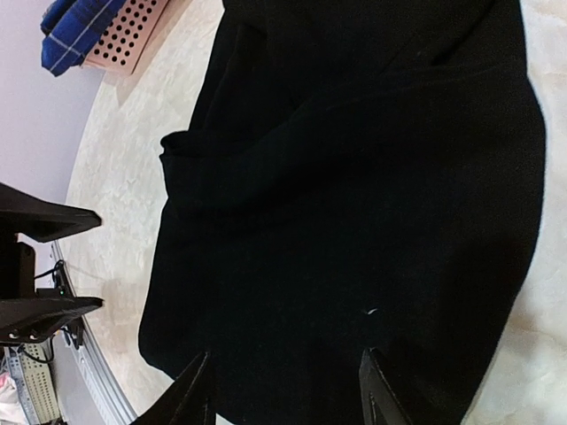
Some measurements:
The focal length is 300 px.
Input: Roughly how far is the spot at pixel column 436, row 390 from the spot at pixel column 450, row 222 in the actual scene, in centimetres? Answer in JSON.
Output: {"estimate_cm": 8.0}
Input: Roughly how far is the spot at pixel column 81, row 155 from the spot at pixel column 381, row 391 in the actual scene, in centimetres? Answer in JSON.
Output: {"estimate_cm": 63.0}
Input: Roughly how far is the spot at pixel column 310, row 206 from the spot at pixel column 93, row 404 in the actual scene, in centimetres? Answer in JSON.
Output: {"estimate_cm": 55.5}
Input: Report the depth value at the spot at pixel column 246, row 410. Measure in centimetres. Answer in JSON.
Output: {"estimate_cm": 17.0}
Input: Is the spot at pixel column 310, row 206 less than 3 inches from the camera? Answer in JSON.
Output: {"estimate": false}
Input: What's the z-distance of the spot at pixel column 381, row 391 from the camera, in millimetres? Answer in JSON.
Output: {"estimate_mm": 70}
